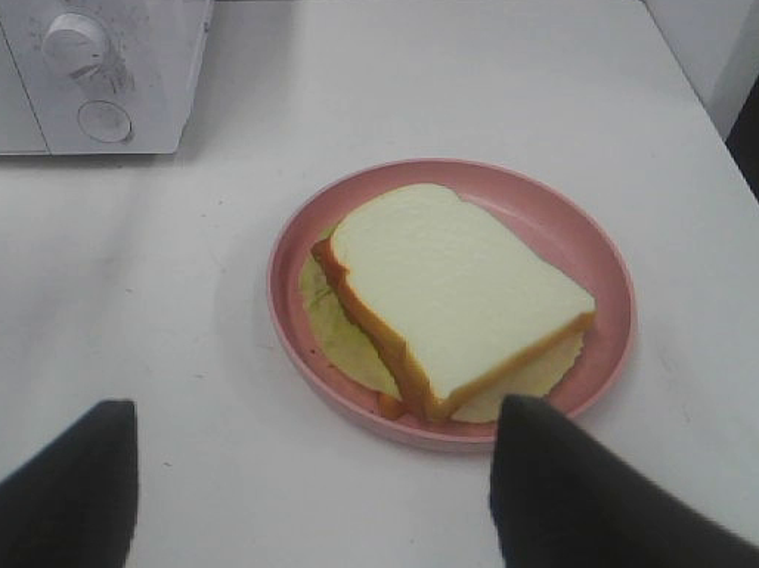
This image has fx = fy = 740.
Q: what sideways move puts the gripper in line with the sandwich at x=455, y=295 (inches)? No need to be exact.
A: Best guess: 3 in right.
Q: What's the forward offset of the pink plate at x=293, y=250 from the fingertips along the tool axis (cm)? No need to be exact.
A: 32 cm or so.
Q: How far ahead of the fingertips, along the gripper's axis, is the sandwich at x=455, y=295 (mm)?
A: 259 mm ahead.
